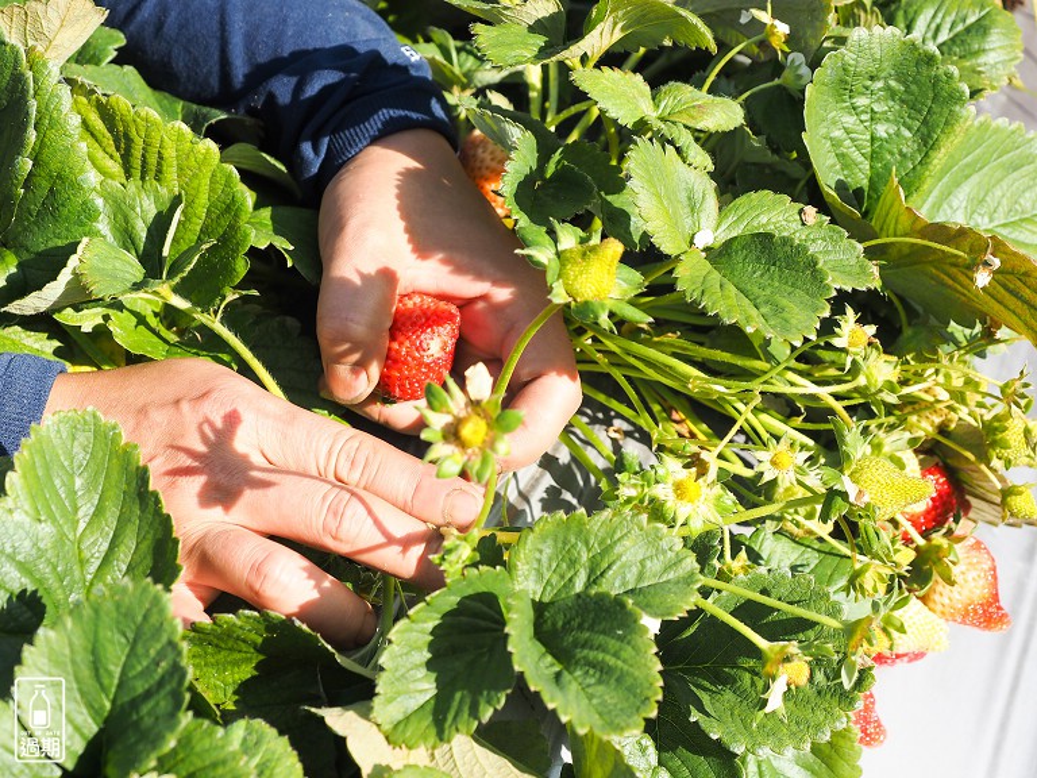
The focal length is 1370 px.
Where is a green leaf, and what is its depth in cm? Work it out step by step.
Pixel: (170, 174)
Edge pixels: (95, 96), (241, 277)
Size in the image = sqrt((241 - 95)^2 + (277 - 96)^2) = 233 px
Real size: about 8.8 cm
Distance = focal length * real size / size in the image = 1370 * 8.8 / 233 = 51.7 cm
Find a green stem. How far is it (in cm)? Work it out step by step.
Pixel: (773, 603)
Edge pixels: (702, 580), (841, 626)
Size in the image = sqrt((841 - 702)^2 + (626 - 580)^2) = 146 px
Real size: about 4.9 cm
Distance = focal length * real size / size in the image = 1370 * 4.9 / 146 = 46.0 cm
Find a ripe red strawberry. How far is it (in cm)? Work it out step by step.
Pixel: (419, 346)
Edge pixels: (399, 400), (436, 299)
Size in the image = sqrt((436 - 399)^2 + (400 - 299)^2) = 108 px
Real size: about 4.3 cm
Distance = focal length * real size / size in the image = 1370 * 4.3 / 108 = 54.5 cm
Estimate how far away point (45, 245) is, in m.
0.51
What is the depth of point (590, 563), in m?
0.46
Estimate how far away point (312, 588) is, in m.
0.48
